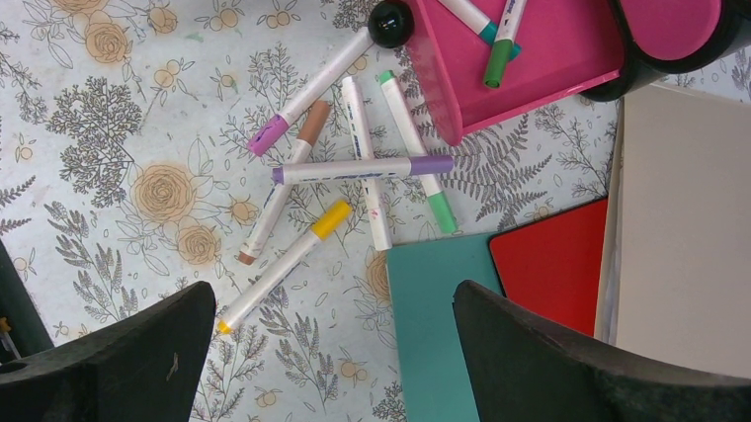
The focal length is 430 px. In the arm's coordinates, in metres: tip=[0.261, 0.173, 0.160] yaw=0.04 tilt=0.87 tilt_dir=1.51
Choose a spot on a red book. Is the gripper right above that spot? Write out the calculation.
Red book: pixel (556, 264)
Where the gripper would land: (309, 260)
Offset right in the picture ≈ 0.183 m
Offset up in the picture ≈ -0.004 m
Picture right, in the arm's axes = (cos(yaw), sin(yaw)) = (cos(0.04), sin(0.04)) = (0.999, 0.040)
Picture up, in the arm's axes = (-sin(yaw), cos(yaw)) = (-0.040, 0.999)
Move = offset right × picture right + offset up × picture up = 0.183 × (0.999, 0.040) + (-0.004) × (-0.040, 0.999) = (0.183, 0.003) m
New position = tip + move = (0.261, 0.173) + (0.183, 0.003) = (0.444, 0.176) m
Distance to move = √(0.183² + 0.003²) = 0.183 m
Lined up (within 0.02 m)? 0.183 ≥ 0.02, so no
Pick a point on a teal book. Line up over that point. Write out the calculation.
Teal book: pixel (438, 352)
Where the gripper would land: (309, 260)
Offset right in the picture ≈ 0.093 m
Offset up in the picture ≈ -0.069 m
Picture right, in the arm's axes = (cos(yaw), sin(yaw)) = (cos(0.04), sin(0.04)) = (0.999, 0.040)
Picture up, in the arm's axes = (-sin(yaw), cos(yaw)) = (-0.040, 0.999)
Move = offset right × picture right + offset up × picture up = 0.093 × (0.999, 0.040) + (-0.069) × (-0.040, 0.999) = (0.096, -0.065) m
New position = tip + move = (0.261, 0.173) + (0.096, -0.065) = (0.357, 0.108) m
Distance to move = √(0.096² + (-0.065)²) = 0.116 m
Lined up before the move (within 0.02 m)? 0.116 ≥ 0.02, so no
